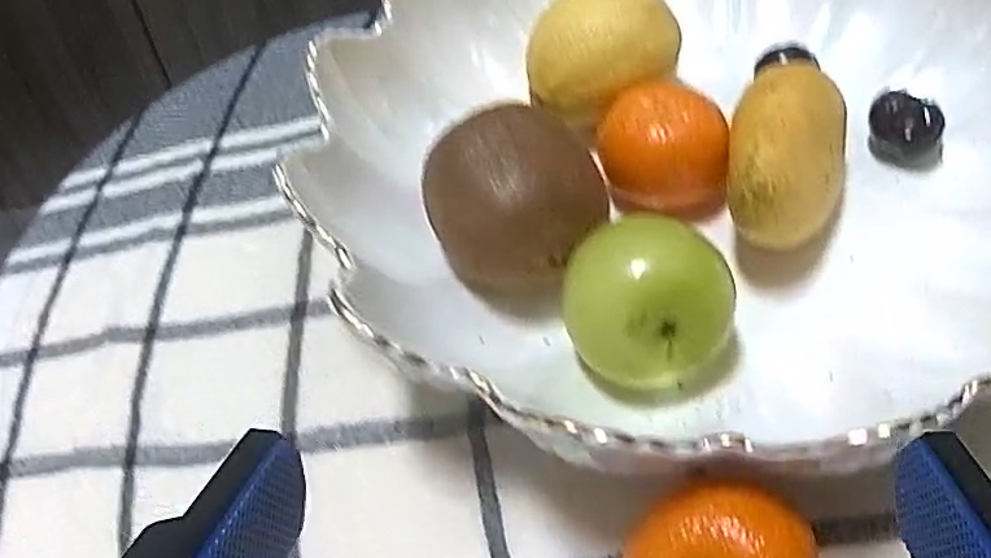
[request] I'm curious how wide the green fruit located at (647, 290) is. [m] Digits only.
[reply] 0.047
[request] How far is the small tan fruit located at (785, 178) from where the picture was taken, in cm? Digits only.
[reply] 22.8
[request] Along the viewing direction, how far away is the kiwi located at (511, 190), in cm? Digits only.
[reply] 23.2
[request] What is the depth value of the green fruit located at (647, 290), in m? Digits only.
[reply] 0.208
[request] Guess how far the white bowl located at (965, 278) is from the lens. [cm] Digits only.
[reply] 24.6
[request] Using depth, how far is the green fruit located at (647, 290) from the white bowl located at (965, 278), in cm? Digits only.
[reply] 11.6
